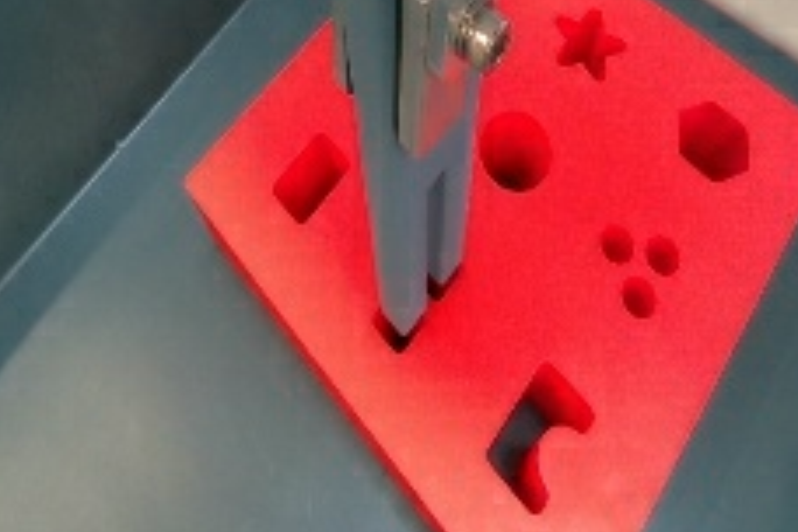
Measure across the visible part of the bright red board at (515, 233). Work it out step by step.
Physical span ≈ 22.7 cm
Opposite edges: (367, 433), (675, 21)
Span in pixels = √((675 - 367)² + (433 - 21)²) = 514 px
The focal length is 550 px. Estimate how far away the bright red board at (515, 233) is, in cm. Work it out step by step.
Depth = focal length · physical span / span in pixels = 550 · 22.7 / 514 = 24.3 cm
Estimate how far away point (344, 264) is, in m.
0.253
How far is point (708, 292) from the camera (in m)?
0.236
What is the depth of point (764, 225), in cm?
24.6
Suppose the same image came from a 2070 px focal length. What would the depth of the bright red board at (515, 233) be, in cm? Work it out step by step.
Depth = focal length · physical span / span in pixels = 2070 · 22.7 / 514 = 91.4 cm
